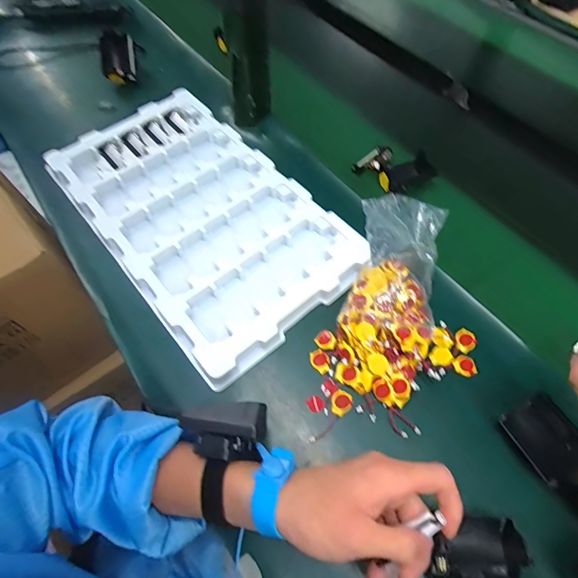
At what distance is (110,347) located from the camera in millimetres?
602

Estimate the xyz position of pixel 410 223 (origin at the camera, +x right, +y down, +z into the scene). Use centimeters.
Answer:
(13.7, -7.4, 41.5)

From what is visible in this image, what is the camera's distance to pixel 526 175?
658mm

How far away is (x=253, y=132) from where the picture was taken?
1.861 ft

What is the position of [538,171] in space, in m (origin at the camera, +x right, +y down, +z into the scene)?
(0.440, -0.207, 0.652)

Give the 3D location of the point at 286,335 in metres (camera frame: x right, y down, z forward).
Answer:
(-0.003, 0.052, 0.416)

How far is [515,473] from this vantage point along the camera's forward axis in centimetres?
34.4

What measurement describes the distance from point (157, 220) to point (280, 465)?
348mm

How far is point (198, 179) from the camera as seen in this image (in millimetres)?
505

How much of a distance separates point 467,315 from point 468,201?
18.7 centimetres

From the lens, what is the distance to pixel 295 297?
41.8cm

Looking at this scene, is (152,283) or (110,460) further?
(152,283)

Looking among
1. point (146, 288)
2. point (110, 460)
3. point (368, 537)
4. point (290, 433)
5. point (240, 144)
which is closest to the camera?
point (368, 537)

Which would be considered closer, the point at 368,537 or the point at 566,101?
the point at 368,537

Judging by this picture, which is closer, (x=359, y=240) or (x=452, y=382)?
(x=452, y=382)

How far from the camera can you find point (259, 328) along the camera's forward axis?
0.401m

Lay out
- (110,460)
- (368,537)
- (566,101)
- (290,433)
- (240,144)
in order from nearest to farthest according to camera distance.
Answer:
(368,537), (110,460), (290,433), (240,144), (566,101)

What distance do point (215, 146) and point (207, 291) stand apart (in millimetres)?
243

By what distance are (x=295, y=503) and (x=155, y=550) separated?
14.1 cm

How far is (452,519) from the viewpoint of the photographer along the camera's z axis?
0.263 metres

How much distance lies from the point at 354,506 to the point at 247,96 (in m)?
0.509

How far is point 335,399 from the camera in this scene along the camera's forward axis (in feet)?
1.242

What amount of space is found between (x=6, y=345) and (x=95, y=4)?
2.477ft
